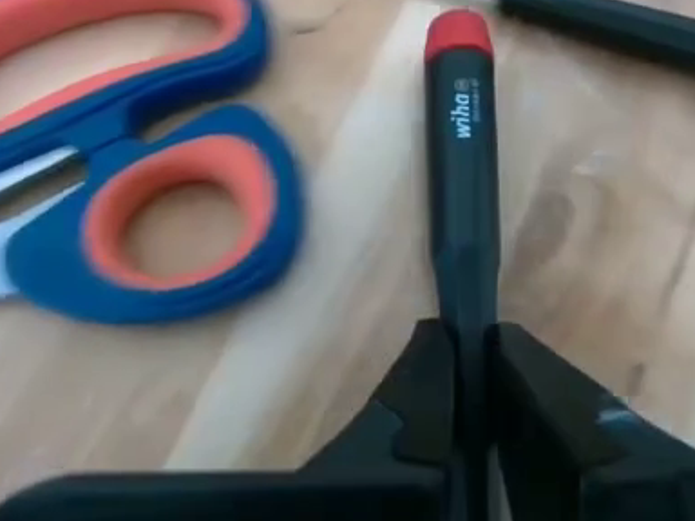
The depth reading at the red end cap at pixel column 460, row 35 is 11 centimetres.
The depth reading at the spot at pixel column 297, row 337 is 10 centimetres.
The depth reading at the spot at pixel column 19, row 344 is 10 centimetres.
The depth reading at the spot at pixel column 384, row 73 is 12 centimetres.
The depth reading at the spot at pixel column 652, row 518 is 4 centimetres.
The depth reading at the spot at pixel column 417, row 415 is 7 centimetres.
